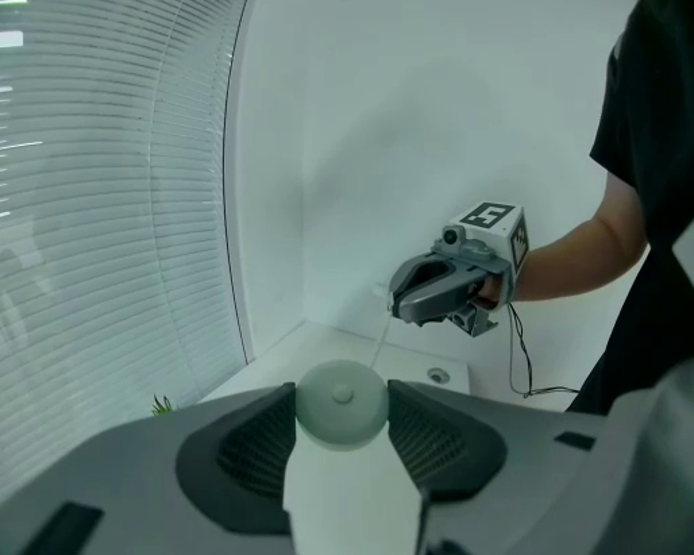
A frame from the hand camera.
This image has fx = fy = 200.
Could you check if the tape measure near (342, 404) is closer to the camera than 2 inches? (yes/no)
no

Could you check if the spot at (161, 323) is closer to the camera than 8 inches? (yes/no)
no

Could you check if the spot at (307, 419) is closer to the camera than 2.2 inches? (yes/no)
no

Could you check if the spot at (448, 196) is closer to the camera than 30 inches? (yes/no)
yes

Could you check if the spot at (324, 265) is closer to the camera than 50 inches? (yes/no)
yes

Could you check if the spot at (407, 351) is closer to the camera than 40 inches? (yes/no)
yes

